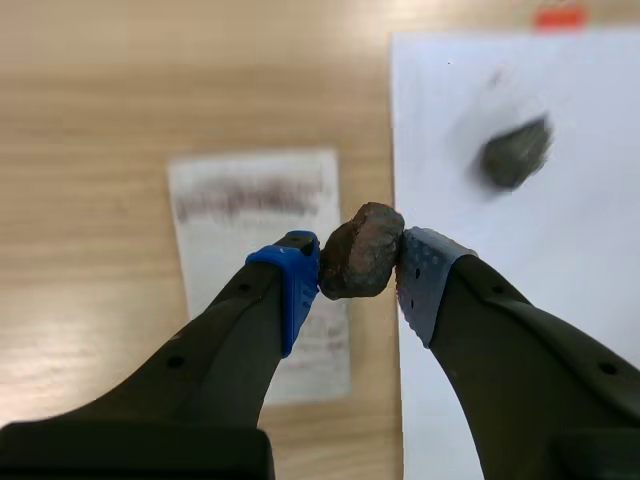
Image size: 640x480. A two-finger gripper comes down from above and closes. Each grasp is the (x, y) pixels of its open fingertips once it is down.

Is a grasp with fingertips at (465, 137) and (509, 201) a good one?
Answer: Yes

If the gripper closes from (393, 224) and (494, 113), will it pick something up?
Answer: No

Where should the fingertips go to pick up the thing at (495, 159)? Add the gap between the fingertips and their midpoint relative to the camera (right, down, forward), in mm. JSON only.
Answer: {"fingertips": [[472, 114], [542, 183]], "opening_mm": 41, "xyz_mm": [73, -38, 154]}

